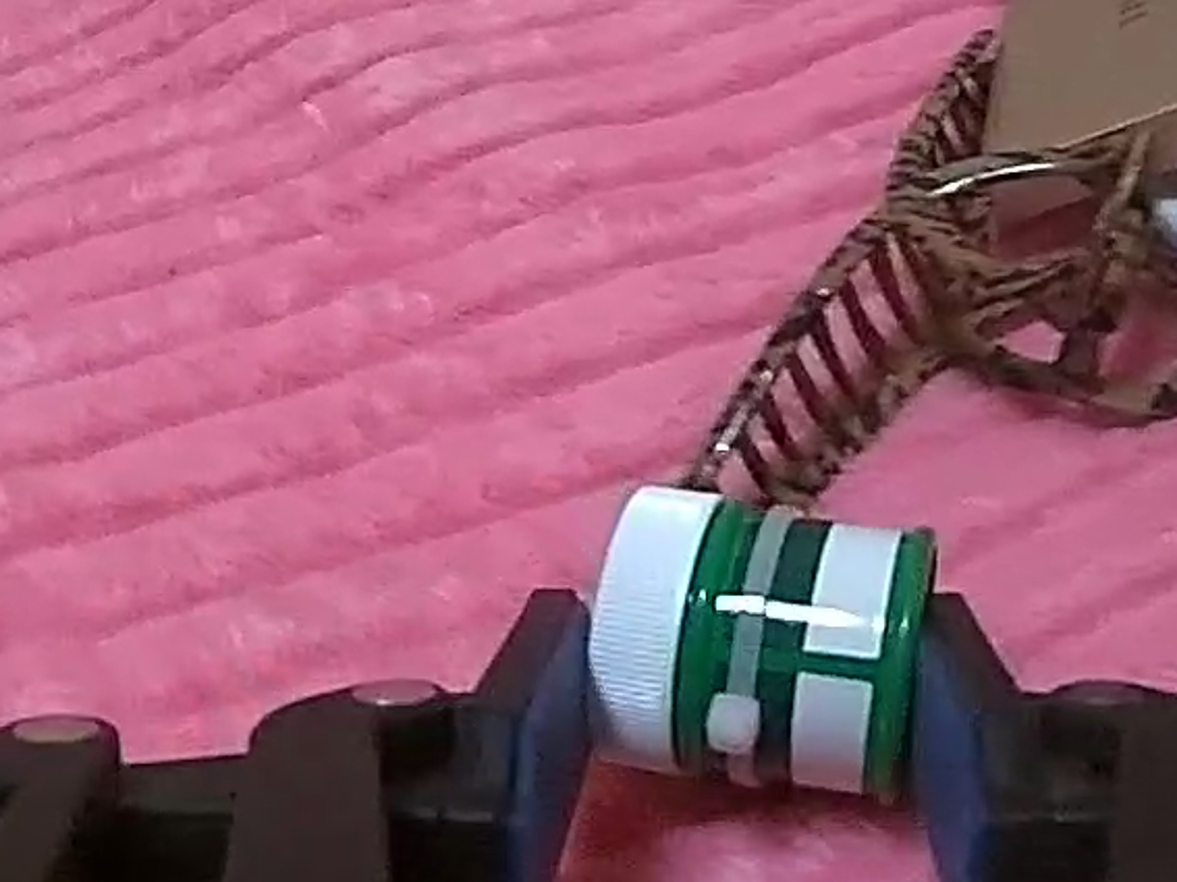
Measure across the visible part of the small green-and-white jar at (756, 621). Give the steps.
Real size ≈ 2.7 cm
Edges: (735, 780), (773, 506)
Apparent size = √((773 - 735)² + (780 - 506)²) = 277 px
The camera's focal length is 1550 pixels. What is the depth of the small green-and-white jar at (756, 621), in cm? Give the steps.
Distance from the camera = focal length · real size / apparent size = 1550 · 2.7 / 277 = 15.1 cm
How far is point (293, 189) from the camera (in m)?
0.252
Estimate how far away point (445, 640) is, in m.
0.182
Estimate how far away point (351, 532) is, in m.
0.196
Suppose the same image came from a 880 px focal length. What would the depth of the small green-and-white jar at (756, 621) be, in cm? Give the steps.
Distance from the camera = focal length · real size / apparent size = 880 · 2.7 / 277 = 8.6 cm
